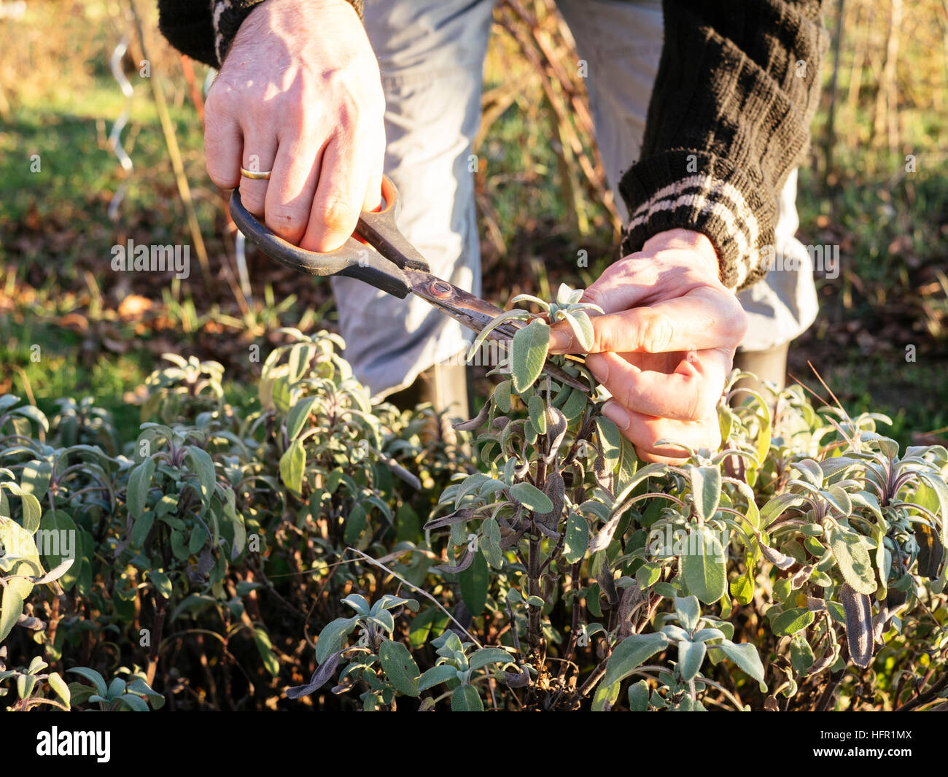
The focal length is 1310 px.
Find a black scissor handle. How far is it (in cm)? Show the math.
Location: (340, 257)
Endpoints: (234, 223), (426, 265)
Apparent span = √((426 − 234)² + (265 − 223)²) = 197 px
True span ≈ 9.4 cm
Distance from the camera = focal length × true span ÷ apparent span = 1310 × 9.4 ÷ 197 = 62.5 cm
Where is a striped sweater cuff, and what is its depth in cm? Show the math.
Location: (701, 208)
Endpoints: (626, 172), (773, 242)
Apparent span = √((773 − 626)² + (242 − 172)²) = 163 px
True span ≈ 8.7 cm
Distance from the camera = focal length × true span ÷ apparent span = 1310 × 8.7 ÷ 163 = 69.9 cm
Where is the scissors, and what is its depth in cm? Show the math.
Location: (387, 269)
Endpoints: (230, 198), (588, 389)
Apparent span = √((588 − 230)² + (389 − 198)²) = 406 px
True span ≈ 19.6 cm
Distance from the camera = focal length × true span ÷ apparent span = 1310 × 19.6 ÷ 406 = 63.2 cm
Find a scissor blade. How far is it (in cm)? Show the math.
Location: (475, 315)
Endpoints: (407, 269), (588, 389)
Apparent span = √((588 − 407)² + (389 − 269)²) = 217 px
True span ≈ 10.3 cm
Distance from the camera = focal length × true span ÷ apparent span = 1310 × 10.3 ÷ 217 = 62.2 cm
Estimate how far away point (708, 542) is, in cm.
55.2
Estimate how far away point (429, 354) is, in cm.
87.2
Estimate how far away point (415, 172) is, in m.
0.868
